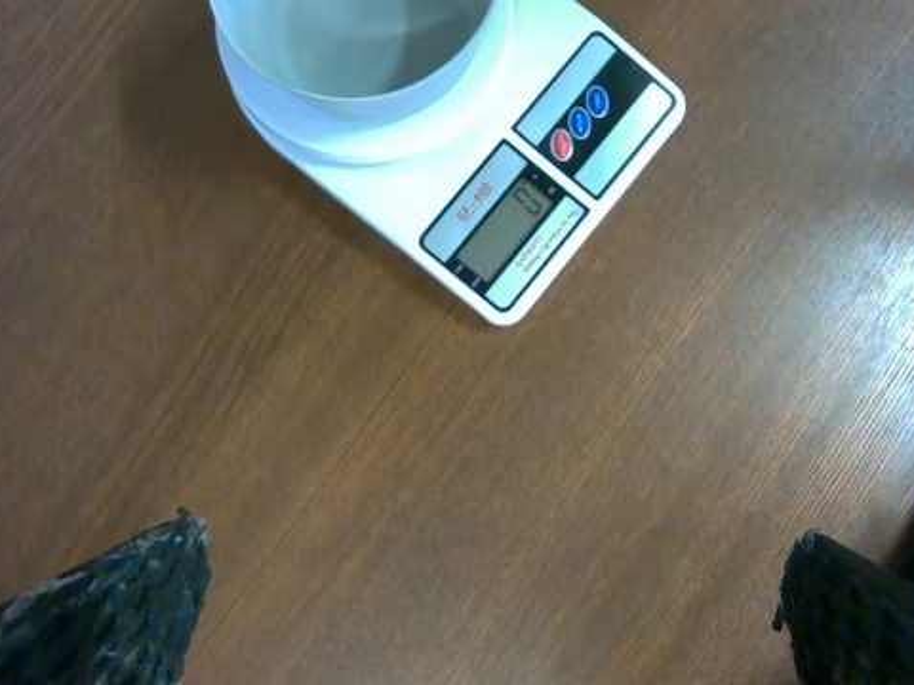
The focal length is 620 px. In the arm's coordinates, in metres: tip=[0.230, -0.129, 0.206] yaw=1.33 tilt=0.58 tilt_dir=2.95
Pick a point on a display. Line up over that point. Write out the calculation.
Display: at (524, 208)
Where the gripper would land: (517, 462)
Gap right in the picture ≈ 0.003 m
Gap up in the picture ≈ 0.124 m
Picture right, in the arm's axes = (cos(yaw), sin(yaw)) = (cos(1.33), sin(1.33)) = (0.238, 0.971)
Picture up, in the arm's axes = (-sin(yaw), cos(yaw)) = (-0.971, 0.238)
Move = gap right * picture right + gap up * picture up = 0.003 * (0.238, 0.971) + 0.124 * (-0.971, 0.238) = (-0.120, 0.032) m
Goal = tip + move = (0.230, -0.129) + (-0.120, 0.032) = (0.110, -0.097) m
Distance to move = sqrt((-0.120)^2 + 0.032^2) = 0.124 m
Already lined up (within 0.02 m)? 0.124 >= 0.02, so no
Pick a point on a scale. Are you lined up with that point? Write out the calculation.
Scale: at (518, 155)
Where the gripper would land: (517, 462)
Gap right in the picture ≈ 0.000 m
Gap up in the picture ≈ 0.150 m
Picture right, in the arm's axes = (cos(yaw), sin(yaw)) = (cos(1.33), sin(1.33)) = (0.238, 0.971)
Picture up, in the arm's axes = (-sin(yaw), cos(yaw)) = (-0.971, 0.238)
Move = gap right * picture right + gap up * picture up = 0.000 * (0.238, 0.971) + 0.150 * (-0.971, 0.238) = (-0.146, 0.036) m
Goal = tip + move = (0.230, -0.129) + (-0.146, 0.036) = (0.084, -0.093) m
Distance to move = sqrt((-0.146)^2 + 0.036^2) = 0.150 m
Lined up (within 0.02 m)? 0.150 >= 0.02, so no
